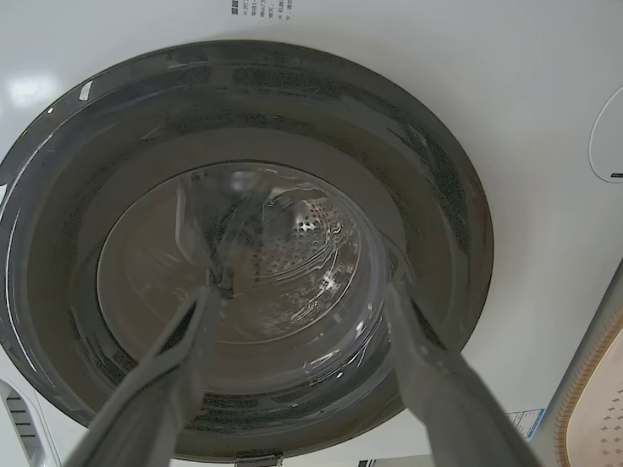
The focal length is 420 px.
Which is farther from the spot the photo was taken from, point (555, 81) or point (511, 287)?
Answer:
point (511, 287)
Which is farther from the spot the photo was taken from, point (570, 196) or point (430, 90)?
Answer:
point (570, 196)
Which is farther from the spot the photo was taken from, point (95, 224) or point (289, 240)?
Answer:
point (289, 240)
please estimate depth for point (250, 271)
Answer in meters.
Answer:
0.461
Q: distance between point (250, 271) and point (570, 196) (meters)?
Answer:
0.340
